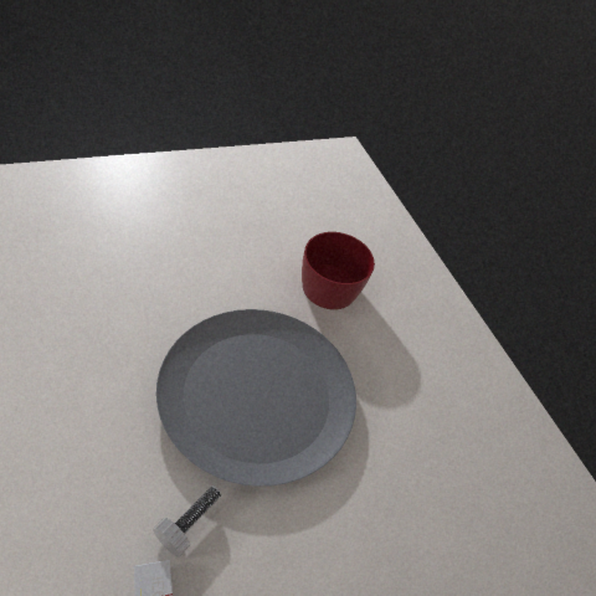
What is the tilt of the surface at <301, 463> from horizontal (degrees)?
approx. 21 deg
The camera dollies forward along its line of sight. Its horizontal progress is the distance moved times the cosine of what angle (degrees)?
approx. 49 deg
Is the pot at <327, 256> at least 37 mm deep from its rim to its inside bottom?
yes
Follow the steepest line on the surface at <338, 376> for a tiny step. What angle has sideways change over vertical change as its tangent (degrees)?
approx. 67 deg
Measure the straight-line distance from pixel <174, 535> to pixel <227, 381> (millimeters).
approx. 203 mm
